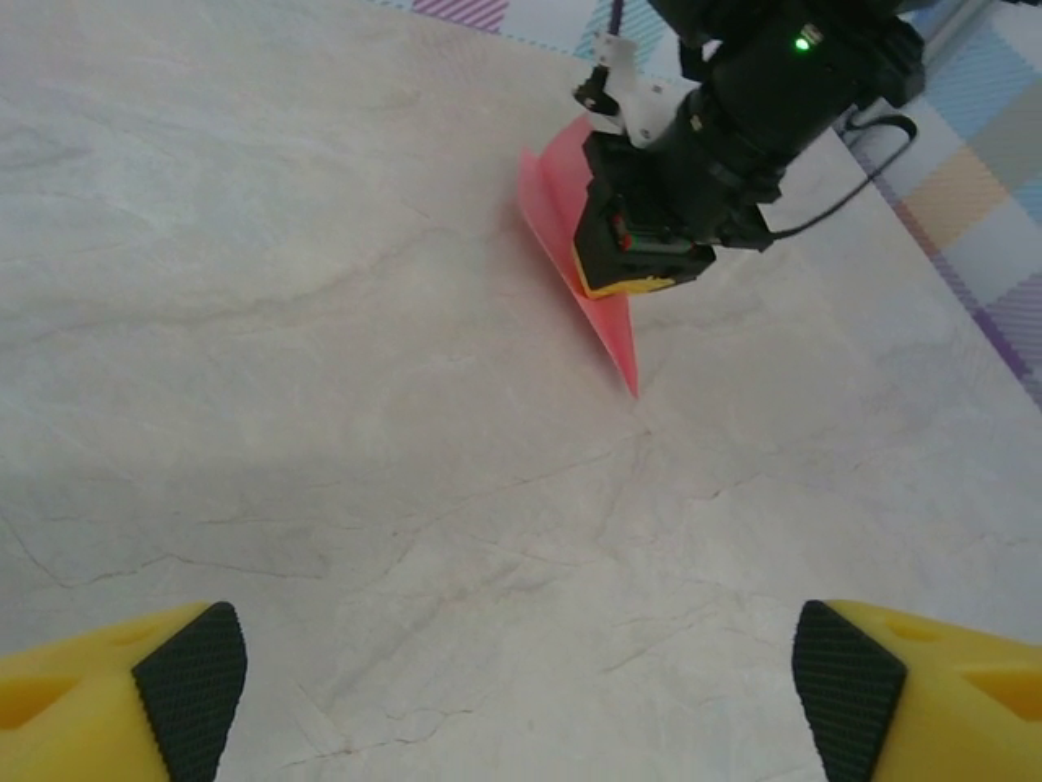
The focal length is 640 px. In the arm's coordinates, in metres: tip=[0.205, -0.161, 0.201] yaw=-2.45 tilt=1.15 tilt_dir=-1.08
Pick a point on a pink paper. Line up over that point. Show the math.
Pink paper: at (551, 180)
Where the gripper would land: (307, 779)
Gap right in the picture ≈ 0.093 m
Gap up in the picture ≈ 0.357 m
Picture right, in the arm's axes = (cos(yaw), sin(yaw)) = (cos(-2.45), sin(-2.45)) = (-0.770, -0.638)
Picture up, in the arm's axes = (-sin(yaw), cos(yaw)) = (0.638, -0.770)
Move = gap right × picture right + gap up × picture up = 0.093 × (-0.770, -0.638) + 0.357 × (0.638, -0.770) = (0.156, -0.334) m
Goal = tip + move = (0.205, -0.161) + (0.156, -0.334) = (0.361, -0.495) m
Distance to move = √(0.156² + (-0.334)²) = 0.369 m
Lined up already (within 0.02 m)? 0.369 ≥ 0.02, so no
